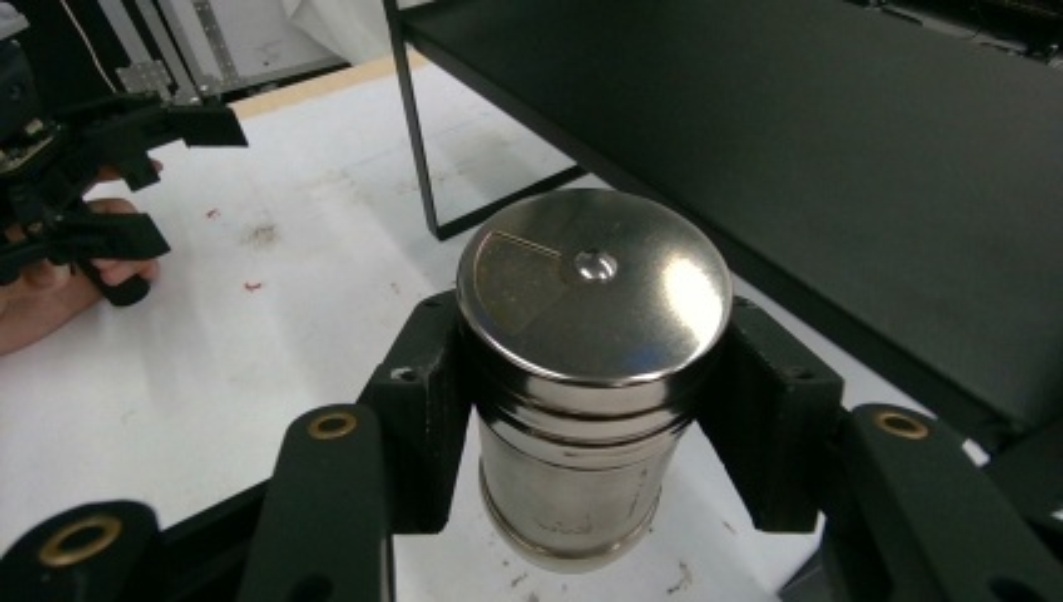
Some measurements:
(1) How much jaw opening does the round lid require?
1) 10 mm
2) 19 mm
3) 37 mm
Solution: 3
